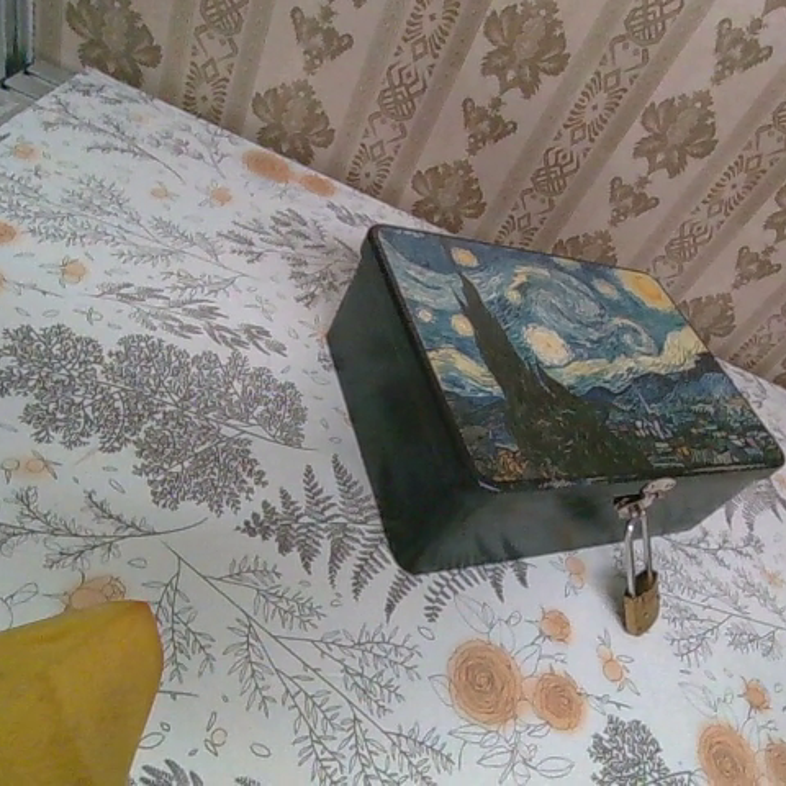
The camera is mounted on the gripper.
Would tapping the Starry Night tin located at <575, 369> from the left move it closer to the middle of the image?

no

Were the Starry Night tin located at <575, 369> exchanged with an item placed at the very middle of the picture, in which direction, right or left, would the item be carried?

right

